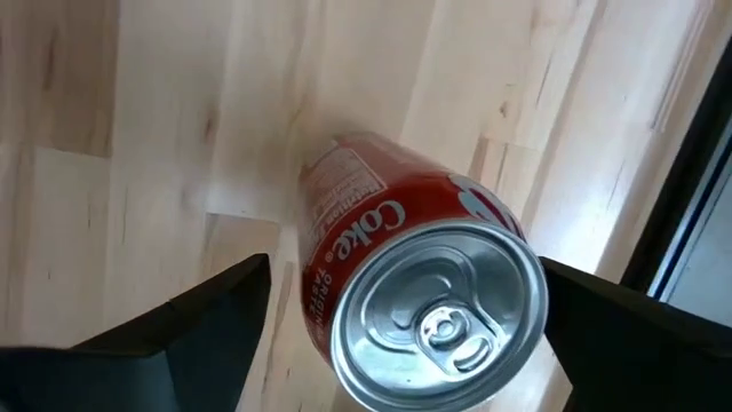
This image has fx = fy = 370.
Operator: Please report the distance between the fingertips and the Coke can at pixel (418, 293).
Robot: About 2.5 centimetres.
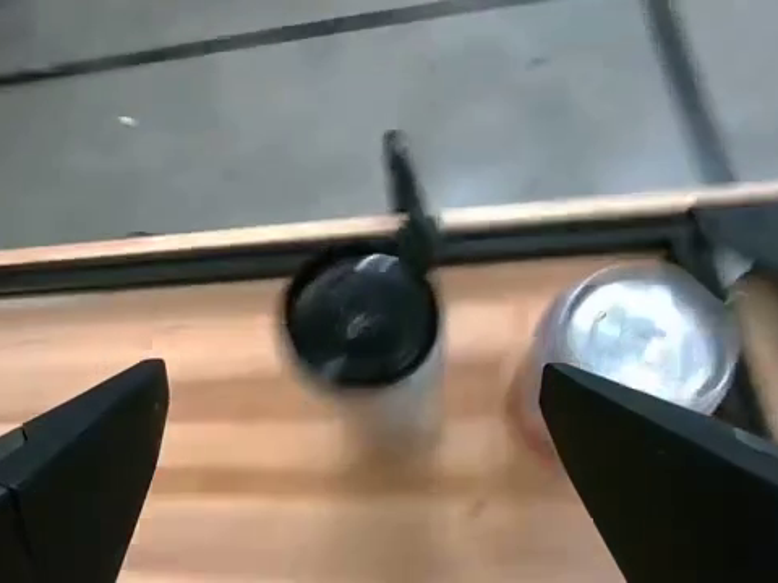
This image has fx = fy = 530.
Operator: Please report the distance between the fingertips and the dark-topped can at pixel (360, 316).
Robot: About 6.2 centimetres.
